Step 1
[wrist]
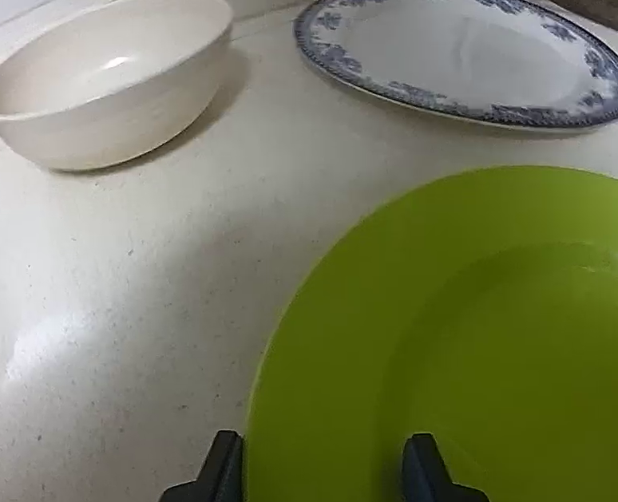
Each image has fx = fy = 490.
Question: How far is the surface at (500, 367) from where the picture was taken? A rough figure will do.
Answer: 136 millimetres

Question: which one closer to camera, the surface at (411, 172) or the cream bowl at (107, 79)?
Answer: the surface at (411, 172)

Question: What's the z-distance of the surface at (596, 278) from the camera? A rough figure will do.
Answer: 153 millimetres

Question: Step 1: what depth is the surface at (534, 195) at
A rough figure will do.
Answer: 166 millimetres

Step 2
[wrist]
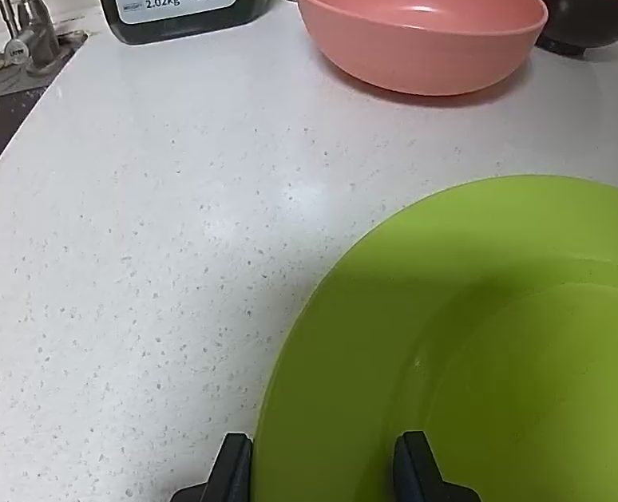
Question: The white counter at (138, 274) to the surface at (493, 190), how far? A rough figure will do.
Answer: 131 millimetres

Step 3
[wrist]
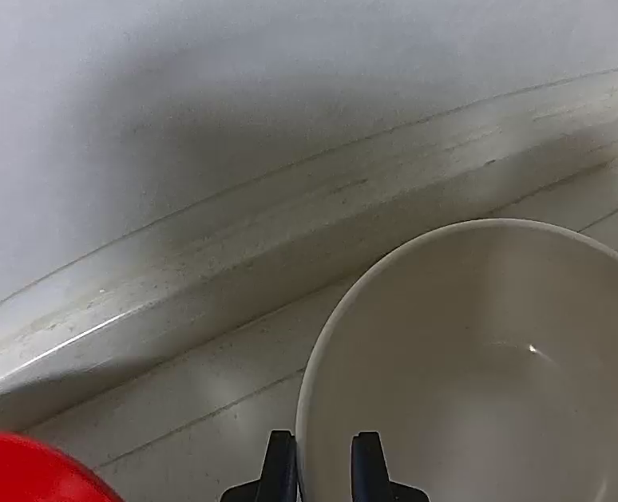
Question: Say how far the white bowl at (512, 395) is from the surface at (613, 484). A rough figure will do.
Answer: 50 millimetres

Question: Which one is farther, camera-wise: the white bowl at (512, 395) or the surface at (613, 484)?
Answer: the white bowl at (512, 395)

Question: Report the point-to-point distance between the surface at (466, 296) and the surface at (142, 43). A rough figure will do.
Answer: 123 millimetres

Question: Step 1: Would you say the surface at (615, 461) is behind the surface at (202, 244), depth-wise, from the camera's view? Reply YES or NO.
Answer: NO

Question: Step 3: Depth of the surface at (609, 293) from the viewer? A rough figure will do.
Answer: 139 millimetres

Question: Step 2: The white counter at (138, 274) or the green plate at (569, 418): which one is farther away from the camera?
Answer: the white counter

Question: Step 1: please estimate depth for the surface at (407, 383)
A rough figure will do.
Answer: 130 millimetres

